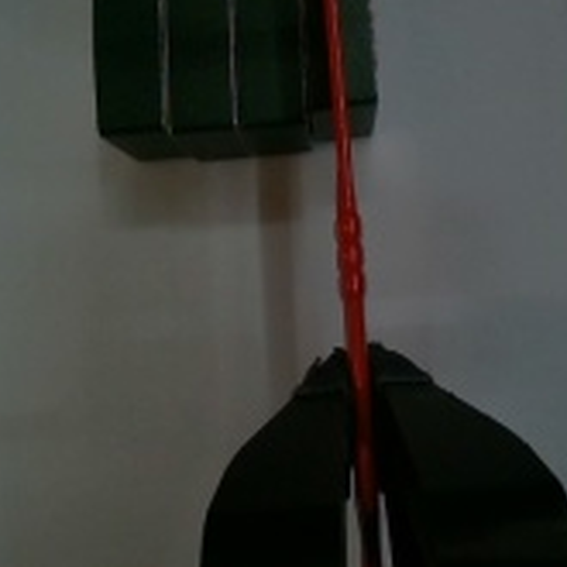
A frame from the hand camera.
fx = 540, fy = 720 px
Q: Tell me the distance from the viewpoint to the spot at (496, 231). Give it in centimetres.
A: Estimated at 19.7 cm.
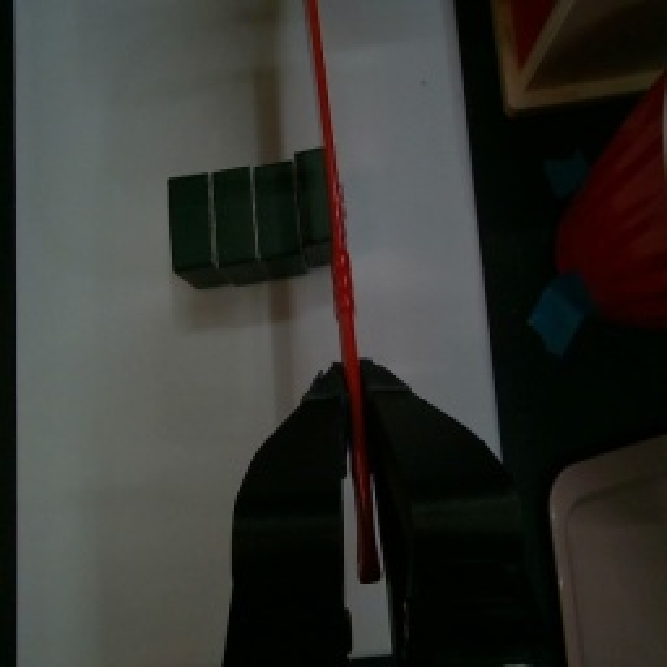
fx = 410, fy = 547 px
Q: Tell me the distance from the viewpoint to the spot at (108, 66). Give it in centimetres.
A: Estimated at 25.1 cm.
